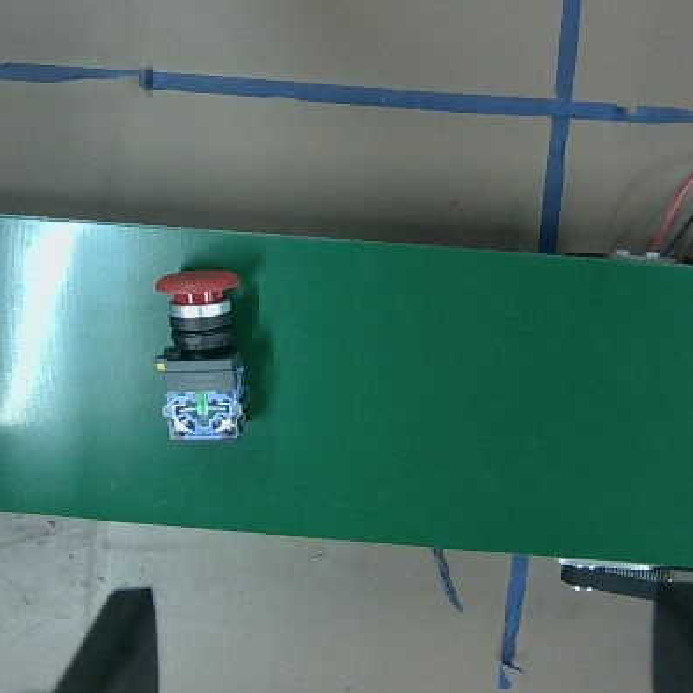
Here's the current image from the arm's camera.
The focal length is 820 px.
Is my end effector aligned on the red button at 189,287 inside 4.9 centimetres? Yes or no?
no

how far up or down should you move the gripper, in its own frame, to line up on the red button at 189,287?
up: 4.3 centimetres

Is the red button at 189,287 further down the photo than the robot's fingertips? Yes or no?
no

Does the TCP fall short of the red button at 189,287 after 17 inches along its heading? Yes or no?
no

